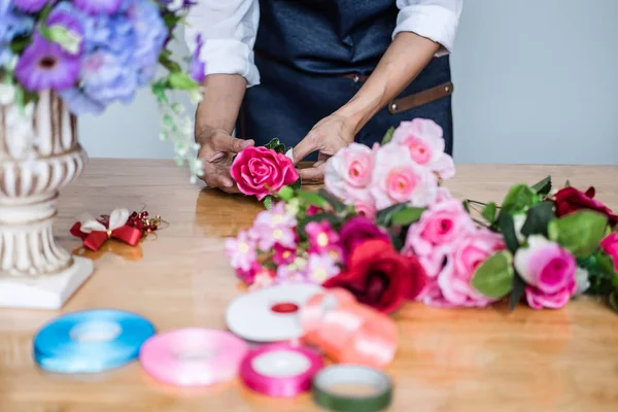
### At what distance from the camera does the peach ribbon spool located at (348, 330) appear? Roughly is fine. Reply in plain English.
The peach ribbon spool located at (348, 330) sits 103 centimeters from the camera.

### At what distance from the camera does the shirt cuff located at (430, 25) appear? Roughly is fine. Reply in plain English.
The shirt cuff located at (430, 25) sits 185 centimeters from the camera.

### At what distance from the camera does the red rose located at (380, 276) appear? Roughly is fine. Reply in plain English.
The red rose located at (380, 276) sits 111 centimeters from the camera.

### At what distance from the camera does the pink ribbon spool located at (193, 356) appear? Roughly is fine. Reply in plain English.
The pink ribbon spool located at (193, 356) sits 105 centimeters from the camera.

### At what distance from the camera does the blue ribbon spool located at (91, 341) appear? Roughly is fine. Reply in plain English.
The blue ribbon spool located at (91, 341) sits 107 centimeters from the camera.

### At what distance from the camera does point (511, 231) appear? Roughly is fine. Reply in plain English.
Point (511, 231) sits 115 centimeters from the camera.

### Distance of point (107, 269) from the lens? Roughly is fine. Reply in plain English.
The distance from the camera to point (107, 269) comes out to 129 centimeters.

